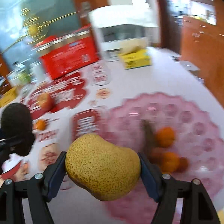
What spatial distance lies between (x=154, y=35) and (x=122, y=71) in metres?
3.10

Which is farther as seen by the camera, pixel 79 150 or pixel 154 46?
pixel 154 46

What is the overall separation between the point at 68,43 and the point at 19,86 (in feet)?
1.29

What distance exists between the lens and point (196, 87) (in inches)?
13.93

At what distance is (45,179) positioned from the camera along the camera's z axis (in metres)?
0.06

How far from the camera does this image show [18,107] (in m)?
0.12

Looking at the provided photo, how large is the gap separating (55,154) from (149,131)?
237mm

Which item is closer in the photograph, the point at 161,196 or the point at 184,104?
the point at 161,196

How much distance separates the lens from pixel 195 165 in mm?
172

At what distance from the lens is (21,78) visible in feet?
1.72

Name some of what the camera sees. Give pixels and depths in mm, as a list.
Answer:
- brownish fruit [149, 130]: 228 mm
- speckled yellow pear [103, 166]: 80 mm
- avocado [17, 125]: 107 mm

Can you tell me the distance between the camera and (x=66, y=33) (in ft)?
1.79

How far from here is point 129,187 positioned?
0.263ft

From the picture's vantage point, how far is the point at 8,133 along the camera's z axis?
0.10 m

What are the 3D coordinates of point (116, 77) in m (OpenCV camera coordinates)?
(0.021, -0.140, 0.447)

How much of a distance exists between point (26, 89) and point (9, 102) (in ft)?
0.61

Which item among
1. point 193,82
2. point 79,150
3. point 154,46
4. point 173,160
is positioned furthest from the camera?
point 154,46

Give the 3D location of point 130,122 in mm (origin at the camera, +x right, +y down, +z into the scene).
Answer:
(40, 22, 249)
